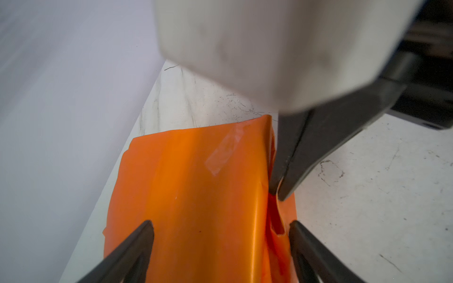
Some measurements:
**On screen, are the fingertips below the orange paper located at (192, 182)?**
Yes

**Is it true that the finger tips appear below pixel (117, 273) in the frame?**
No

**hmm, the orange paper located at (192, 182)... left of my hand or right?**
Left

